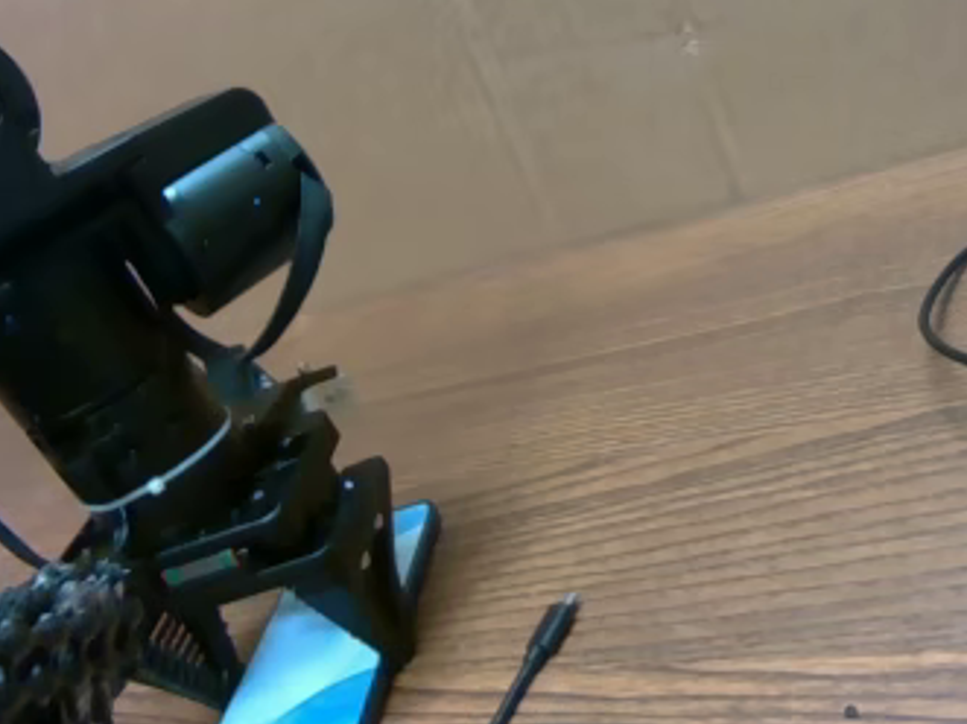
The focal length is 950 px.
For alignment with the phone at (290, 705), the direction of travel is left.
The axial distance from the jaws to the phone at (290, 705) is 0.191 metres.
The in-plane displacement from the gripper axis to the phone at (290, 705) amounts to 0.120 metres to the left and 0.234 metres down.
